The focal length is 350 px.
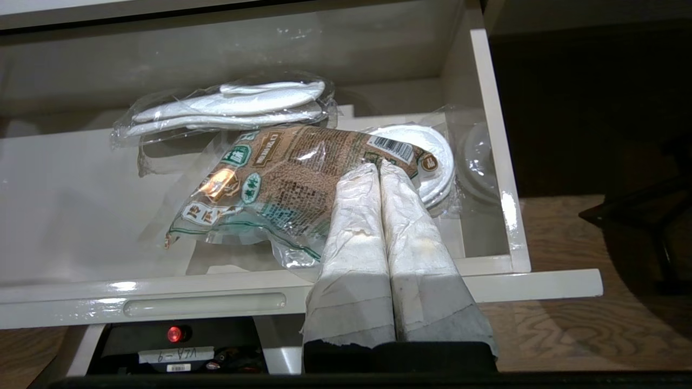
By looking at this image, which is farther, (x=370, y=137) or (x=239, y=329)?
(x=239, y=329)

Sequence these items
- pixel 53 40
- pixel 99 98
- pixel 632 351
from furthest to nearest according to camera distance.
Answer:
pixel 632 351
pixel 99 98
pixel 53 40

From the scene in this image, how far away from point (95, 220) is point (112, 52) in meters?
0.24

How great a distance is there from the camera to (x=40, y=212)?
0.50m

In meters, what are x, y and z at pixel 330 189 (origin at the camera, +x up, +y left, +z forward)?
(0.009, 0.017, 0.363)

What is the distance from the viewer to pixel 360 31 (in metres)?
0.39

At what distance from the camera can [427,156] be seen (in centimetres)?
39.3

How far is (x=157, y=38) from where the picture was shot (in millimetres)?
376

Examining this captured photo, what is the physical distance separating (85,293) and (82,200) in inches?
11.02

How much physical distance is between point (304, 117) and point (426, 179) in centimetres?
16.2

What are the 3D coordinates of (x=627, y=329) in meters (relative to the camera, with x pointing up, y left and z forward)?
(-0.292, -0.627, 0.768)

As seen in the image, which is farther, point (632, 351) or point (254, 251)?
point (632, 351)

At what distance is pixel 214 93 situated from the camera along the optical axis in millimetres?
446

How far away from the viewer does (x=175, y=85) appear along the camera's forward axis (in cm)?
47.5

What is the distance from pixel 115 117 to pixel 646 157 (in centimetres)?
115.2

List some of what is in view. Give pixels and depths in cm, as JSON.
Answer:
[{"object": "printed packet", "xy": [280, 179], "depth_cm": 37.3}]

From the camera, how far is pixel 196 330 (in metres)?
0.59

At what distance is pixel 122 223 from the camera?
1.590 feet
